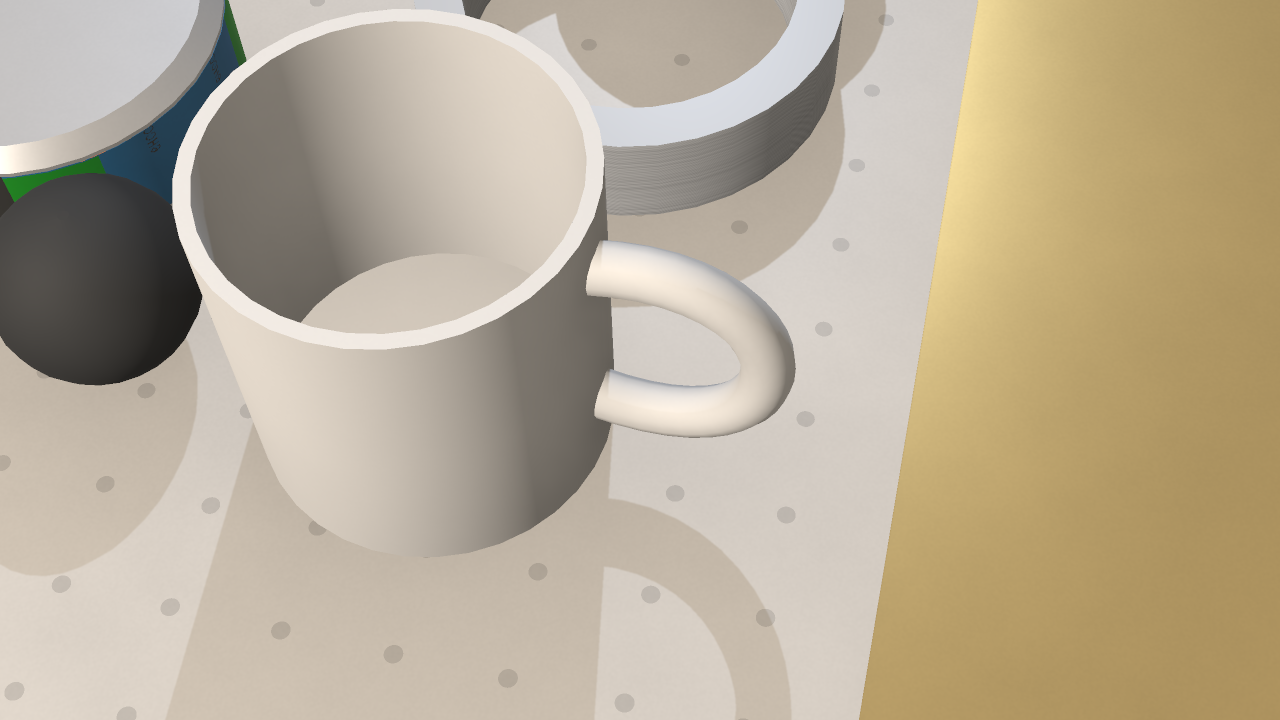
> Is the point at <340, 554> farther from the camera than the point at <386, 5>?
no
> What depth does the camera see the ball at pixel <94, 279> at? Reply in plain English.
13.0 inches, roughly.
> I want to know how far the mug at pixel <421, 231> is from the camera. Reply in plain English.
Its depth is about 14.4 inches.
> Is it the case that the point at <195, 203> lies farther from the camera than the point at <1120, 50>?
no
